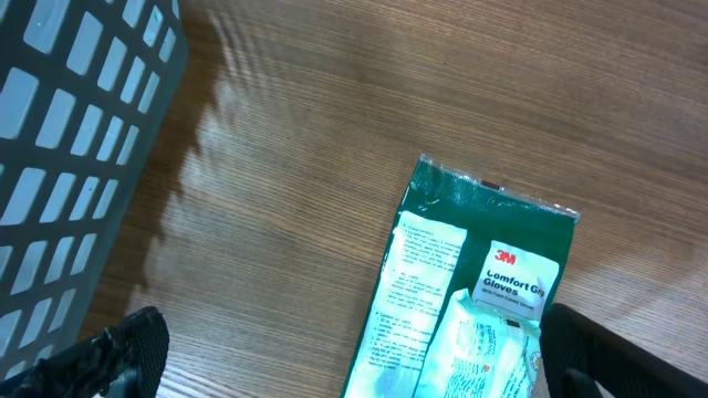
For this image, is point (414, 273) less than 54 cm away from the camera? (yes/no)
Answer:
Yes.
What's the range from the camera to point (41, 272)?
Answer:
18.8 cm.
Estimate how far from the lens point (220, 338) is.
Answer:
27.4 cm.
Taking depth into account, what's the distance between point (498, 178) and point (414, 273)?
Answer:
10.3 cm.
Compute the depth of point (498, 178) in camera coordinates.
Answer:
28.9 cm.
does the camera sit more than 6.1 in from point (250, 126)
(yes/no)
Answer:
Yes.
